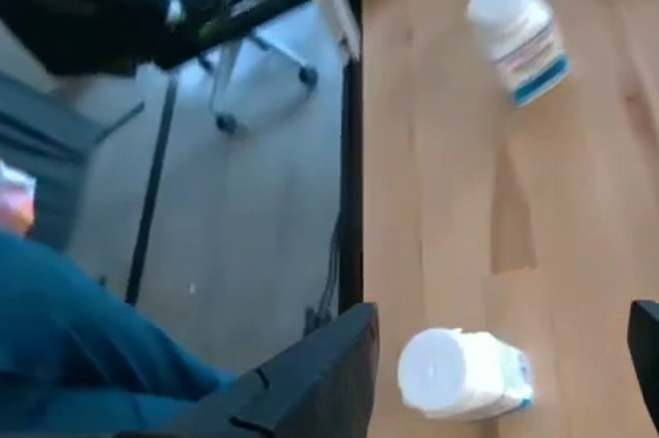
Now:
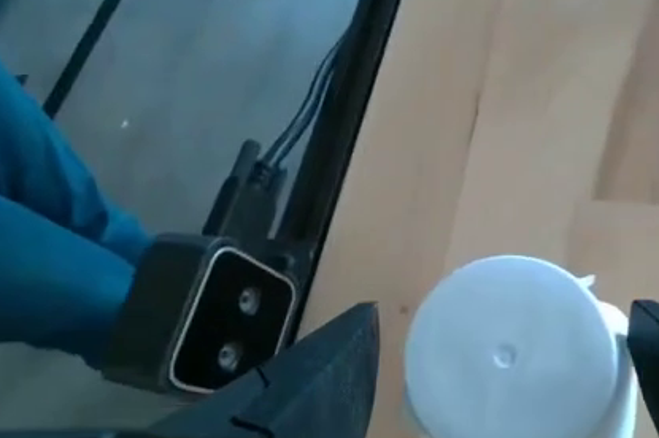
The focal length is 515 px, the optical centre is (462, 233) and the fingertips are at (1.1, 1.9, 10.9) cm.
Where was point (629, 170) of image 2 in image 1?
[506, 252]
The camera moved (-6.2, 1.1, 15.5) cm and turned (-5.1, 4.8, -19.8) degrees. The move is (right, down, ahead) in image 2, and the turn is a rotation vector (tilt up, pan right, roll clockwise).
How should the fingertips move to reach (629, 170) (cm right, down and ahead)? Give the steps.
Same point in image 1: (506, 252)
Lens distortion: small
Corrected for the turn = (506, 252) rotated by (5.1, -4.8, 19.8) degrees = (462, 213)
Disparity in x = 462 − 629 = -167 px
Pixels from centre = 462 − 462 = 0 px
Depth = (focal length × move right − pixels from centre × move ahead) ÷ disparity = (515 × (-6.2) − 0 × 15.5) ÷ (-167) = (-3193 − 0) ÷ (-167) = -3193 ÷ (-167) = 19.1 cm
Right of the camera = (x − centre x) × depth ÷ focal length = (629 − 462) × 19.1 ÷ 515 = 6.2 cm
Down from the camera = (y − centre y) × depth ÷ focal length = (170 − 233) × 19.1 ÷ 515 = -2.3 cm
From the fingertips = (right, down, depth) − fingertips = (6.2, -2.3, 19.1) − (1.1, 1.9, 10.9) = (5.1, -4.2, 8.2) cm
Between the fingers? no
